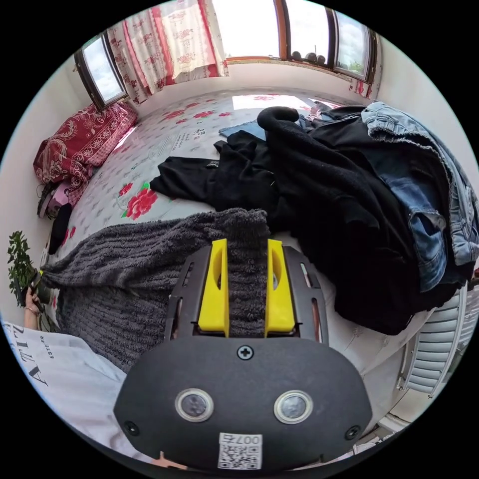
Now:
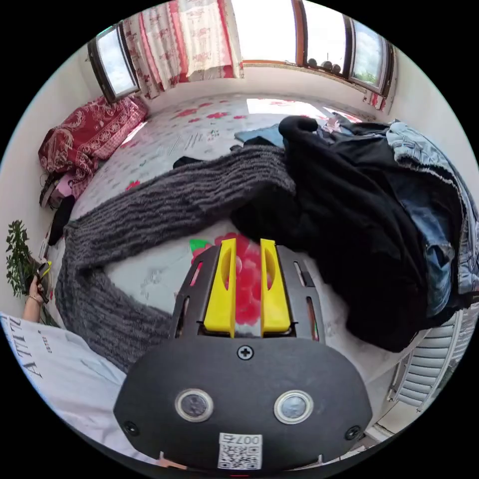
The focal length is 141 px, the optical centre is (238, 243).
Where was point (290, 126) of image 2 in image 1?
[267, 117]
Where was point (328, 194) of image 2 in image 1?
[302, 175]
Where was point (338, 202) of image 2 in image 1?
[311, 181]
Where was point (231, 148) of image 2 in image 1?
[215, 144]
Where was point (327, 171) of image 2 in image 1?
[300, 154]
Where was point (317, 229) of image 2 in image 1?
[293, 209]
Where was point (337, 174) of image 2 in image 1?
[311, 156]
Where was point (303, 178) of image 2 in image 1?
[280, 164]
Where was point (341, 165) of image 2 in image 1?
[314, 146]
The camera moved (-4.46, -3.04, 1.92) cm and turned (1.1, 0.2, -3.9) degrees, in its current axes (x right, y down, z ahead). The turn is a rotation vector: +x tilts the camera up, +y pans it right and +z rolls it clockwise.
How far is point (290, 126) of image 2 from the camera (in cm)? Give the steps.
Match in image 1: (267, 117)
Lens distortion: too large to triangulate
Depth by eye: about 34.3 cm
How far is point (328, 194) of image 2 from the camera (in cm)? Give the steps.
Match in image 1: (302, 175)
Lens distortion: too large to triangulate
Depth by eye: about 26.4 cm
